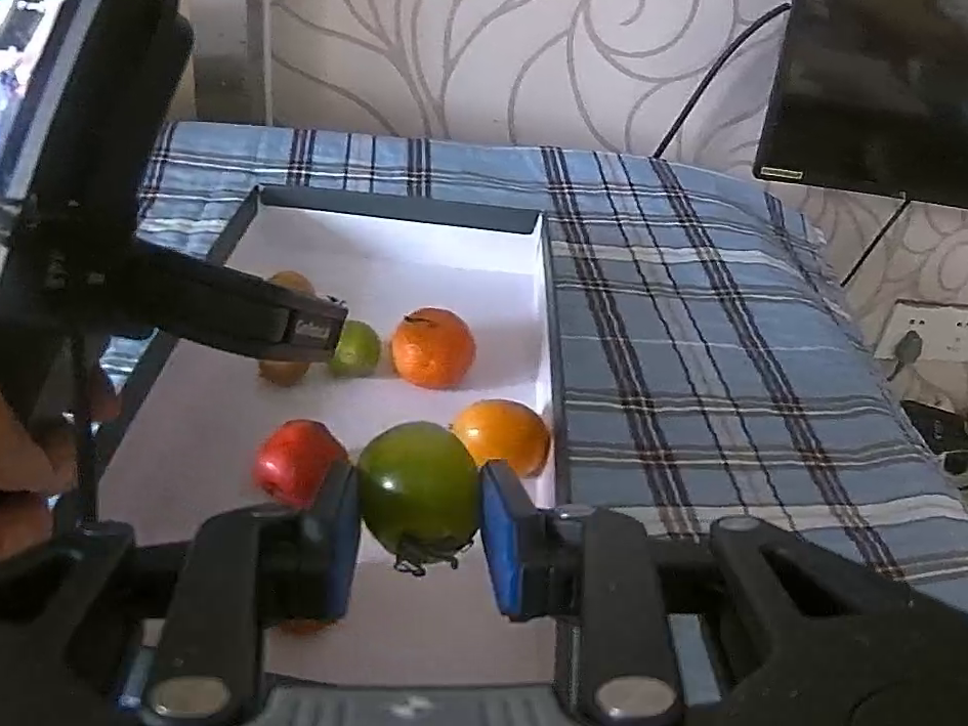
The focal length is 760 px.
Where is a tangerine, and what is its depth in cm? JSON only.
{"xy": [431, 347], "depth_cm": 34.0}
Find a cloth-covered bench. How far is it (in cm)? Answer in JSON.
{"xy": [690, 319], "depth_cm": 41.8}
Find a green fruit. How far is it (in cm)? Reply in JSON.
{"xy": [416, 490], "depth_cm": 13.4}
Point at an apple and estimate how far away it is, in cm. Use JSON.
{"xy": [298, 460], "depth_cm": 27.4}
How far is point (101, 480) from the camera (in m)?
0.259
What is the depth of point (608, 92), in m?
0.676
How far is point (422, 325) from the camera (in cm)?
34.4
